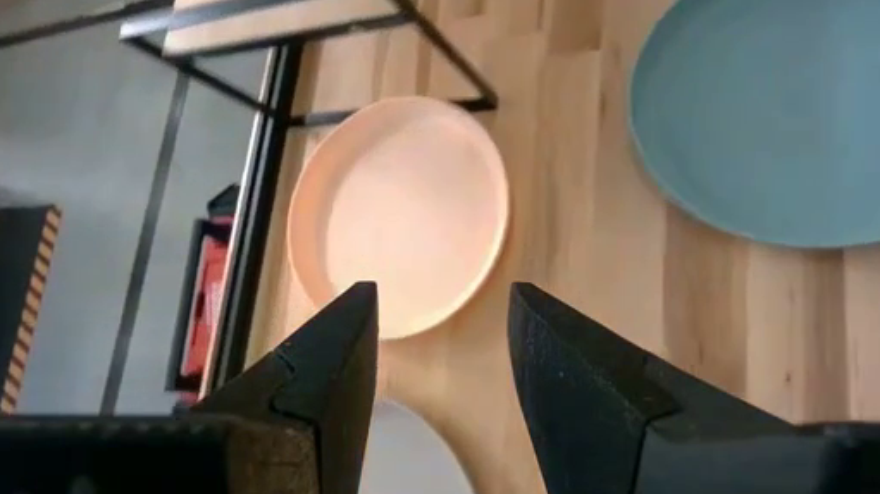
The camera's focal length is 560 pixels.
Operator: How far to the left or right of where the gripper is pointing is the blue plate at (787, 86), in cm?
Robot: Just about 21.9 centimeters to the right.
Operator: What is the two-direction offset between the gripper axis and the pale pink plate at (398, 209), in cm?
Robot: It's 1.2 centimeters to the left and 9.3 centimeters down in the gripper's frame.
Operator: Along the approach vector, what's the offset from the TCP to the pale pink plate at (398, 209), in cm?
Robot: Approximately 31.6 centimeters.
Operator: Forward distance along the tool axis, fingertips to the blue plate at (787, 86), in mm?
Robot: Close to 238 millimeters.
